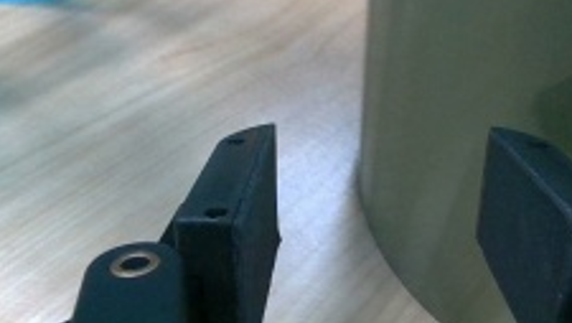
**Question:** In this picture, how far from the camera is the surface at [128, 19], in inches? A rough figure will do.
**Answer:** 11 in.

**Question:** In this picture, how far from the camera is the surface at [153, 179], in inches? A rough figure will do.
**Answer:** 9 in.

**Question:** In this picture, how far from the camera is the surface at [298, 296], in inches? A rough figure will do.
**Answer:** 7 in.

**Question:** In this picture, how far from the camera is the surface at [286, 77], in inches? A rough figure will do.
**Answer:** 10 in.

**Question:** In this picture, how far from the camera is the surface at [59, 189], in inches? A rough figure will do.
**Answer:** 8 in.

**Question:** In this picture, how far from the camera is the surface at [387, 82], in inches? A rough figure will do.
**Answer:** 6 in.

